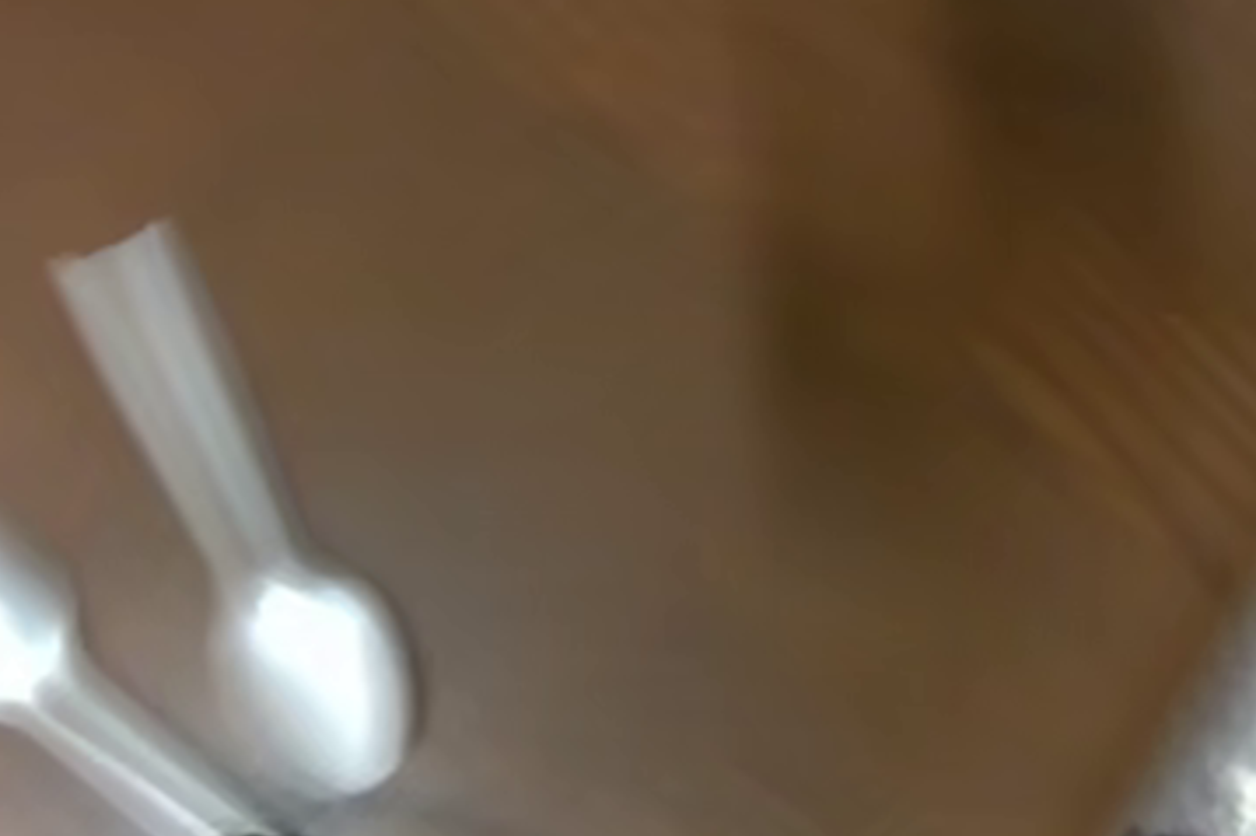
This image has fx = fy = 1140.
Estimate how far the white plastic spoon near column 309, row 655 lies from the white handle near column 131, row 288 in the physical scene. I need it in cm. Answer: Estimated: 11.6 cm.
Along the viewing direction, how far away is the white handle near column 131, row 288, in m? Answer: The depth is 0.321 m.
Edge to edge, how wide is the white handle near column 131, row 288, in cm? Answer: Somewhere near 3.1 cm.
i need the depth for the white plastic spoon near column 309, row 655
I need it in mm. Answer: Depth: 322 mm.
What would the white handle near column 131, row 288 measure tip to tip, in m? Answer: 0.099 m, roughly.
